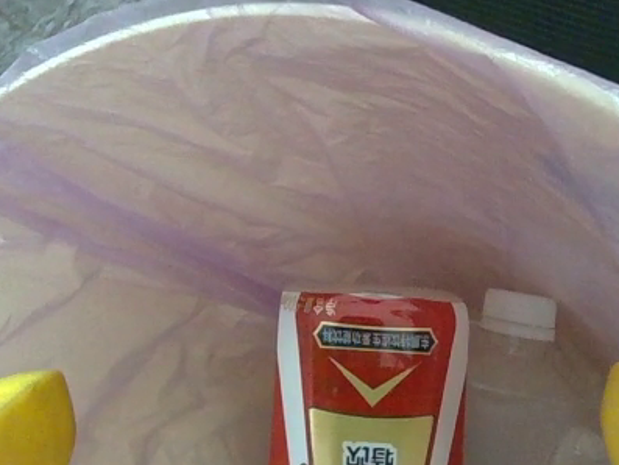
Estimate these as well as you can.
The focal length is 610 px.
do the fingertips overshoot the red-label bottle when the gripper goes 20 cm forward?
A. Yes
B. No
A. Yes
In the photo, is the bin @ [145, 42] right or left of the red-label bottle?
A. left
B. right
A. left
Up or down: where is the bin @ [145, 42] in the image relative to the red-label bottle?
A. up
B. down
A. up
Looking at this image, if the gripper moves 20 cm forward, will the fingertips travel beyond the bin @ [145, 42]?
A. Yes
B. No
A. Yes
